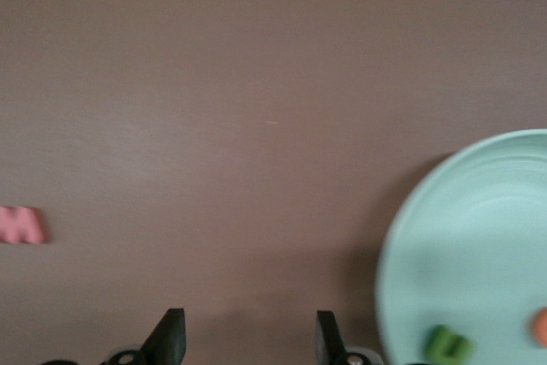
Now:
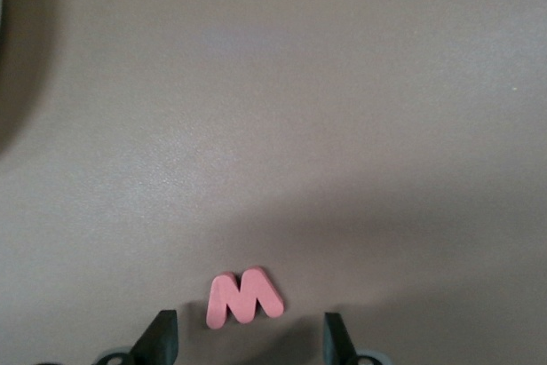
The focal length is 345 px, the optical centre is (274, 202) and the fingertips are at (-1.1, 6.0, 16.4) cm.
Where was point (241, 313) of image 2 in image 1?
[11, 236]
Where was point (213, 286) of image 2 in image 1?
out of view
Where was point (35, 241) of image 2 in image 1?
out of view
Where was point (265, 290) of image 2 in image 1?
[32, 224]
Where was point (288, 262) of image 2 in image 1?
[55, 209]
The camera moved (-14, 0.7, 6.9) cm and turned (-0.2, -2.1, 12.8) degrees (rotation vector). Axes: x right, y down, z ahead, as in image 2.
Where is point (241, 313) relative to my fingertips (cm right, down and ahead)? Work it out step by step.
In image 1: (11, 236)
Lens distortion: small
With the camera's turn undone = (11, 236) rotated by (0.2, 2.1, -12.8) degrees = (44, 288)
Shift in x = 44 − 241 = -197 px
Pixels from centre = 44 − 274 = -230 px
Depth = (focal length × move right − pixels from centre × move ahead) / shift = (345 × (-14) − (-230) × 6.9) / (-197) = (-4830 − (-1587)) / (-197) = -3243 / (-197) = 16.5 cm
Right of the camera = (x − centre x) × depth / focal length = (241 − 274) × 16.5 / 345 = -1.6 cm
Down from the camera = (y − centre y) × depth / focal length = (313 − 202) × 16.5 / 345 = 5.3 cm
From the fingertips = (right, down, depth) − fingertips = (-1.6, 5.3, 16.5) − (-1.1, 6.0, 16.4) = (-0.5, -0.7, 0.1) cm
Between the fingers? yes
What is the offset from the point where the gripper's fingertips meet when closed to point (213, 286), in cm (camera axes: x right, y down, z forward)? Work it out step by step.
In image 1: out of view, so can't triangulate
Estimated depth ≈ 15.7 cm
Right of the camera = (x − centre x) × depth / focal length = (213 − 274) × 15.7 / 345 = -2.8 cm
Down from the camera = (y − centre y) × depth / focal length = (286 − 202) × 15.7 / 345 = 3.8 cm
From the fingertips = (right, down, depth) − fingertips = (-2.8, 3.8, 15.7) − (-1.1, 6.0, 16.4) = (-1.7, -2.2, -0.7) cm
Between the fingers? no
